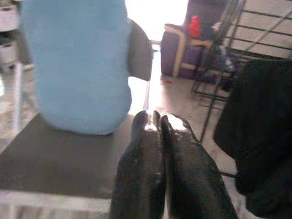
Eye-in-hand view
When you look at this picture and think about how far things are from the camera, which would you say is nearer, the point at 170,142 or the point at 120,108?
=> the point at 170,142
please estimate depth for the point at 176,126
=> 3.1 inches
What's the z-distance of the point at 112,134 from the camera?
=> 24.0 inches
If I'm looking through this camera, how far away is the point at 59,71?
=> 20.5 inches
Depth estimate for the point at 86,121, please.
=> 22.3 inches
